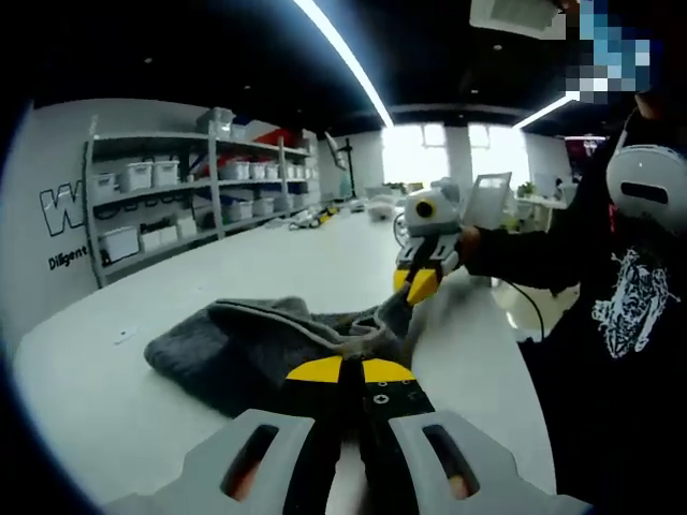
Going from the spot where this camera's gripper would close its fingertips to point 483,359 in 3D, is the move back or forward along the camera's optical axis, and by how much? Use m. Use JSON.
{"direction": "forward", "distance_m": 0.064}

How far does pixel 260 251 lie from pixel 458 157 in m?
6.165

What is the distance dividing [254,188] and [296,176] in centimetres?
83.2

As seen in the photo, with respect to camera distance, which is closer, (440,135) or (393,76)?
(393,76)

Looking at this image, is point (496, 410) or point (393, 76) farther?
point (393, 76)

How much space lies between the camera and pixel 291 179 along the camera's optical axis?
3.887 meters

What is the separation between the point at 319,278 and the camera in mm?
469

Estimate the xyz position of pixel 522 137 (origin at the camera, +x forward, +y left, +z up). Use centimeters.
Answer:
(430.3, -491.3, 333.4)

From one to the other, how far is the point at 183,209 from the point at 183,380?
120.63 inches

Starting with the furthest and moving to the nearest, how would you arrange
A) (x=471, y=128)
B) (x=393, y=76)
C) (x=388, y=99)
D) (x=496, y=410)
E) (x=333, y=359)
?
1. (x=471, y=128)
2. (x=388, y=99)
3. (x=393, y=76)
4. (x=496, y=410)
5. (x=333, y=359)

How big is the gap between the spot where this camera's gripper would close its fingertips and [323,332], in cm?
2.9

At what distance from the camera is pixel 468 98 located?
134.37 inches

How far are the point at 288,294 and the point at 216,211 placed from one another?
238.7 cm

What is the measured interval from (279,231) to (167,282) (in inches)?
29.53

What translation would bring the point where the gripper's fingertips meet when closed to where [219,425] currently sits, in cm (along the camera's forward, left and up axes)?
(1.0, 11.0, -9.8)

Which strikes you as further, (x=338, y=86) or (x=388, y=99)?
(x=388, y=99)

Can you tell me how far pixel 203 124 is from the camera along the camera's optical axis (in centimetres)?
213.0

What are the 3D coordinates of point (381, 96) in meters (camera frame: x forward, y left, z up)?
(3.819, -0.708, 3.319)

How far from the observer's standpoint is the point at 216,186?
2.198m

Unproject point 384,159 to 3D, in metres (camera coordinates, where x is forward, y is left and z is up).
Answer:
(5.779, -1.025, 2.661)

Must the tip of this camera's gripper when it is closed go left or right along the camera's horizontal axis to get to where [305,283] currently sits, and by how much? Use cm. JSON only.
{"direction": "left", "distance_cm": 8.1}

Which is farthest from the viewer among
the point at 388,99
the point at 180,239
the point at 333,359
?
the point at 388,99

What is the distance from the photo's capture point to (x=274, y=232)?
3.932 feet

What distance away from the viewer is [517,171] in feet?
15.303

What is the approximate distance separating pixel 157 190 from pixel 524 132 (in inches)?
308.86

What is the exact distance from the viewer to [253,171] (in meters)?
2.929

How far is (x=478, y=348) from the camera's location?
0.681ft
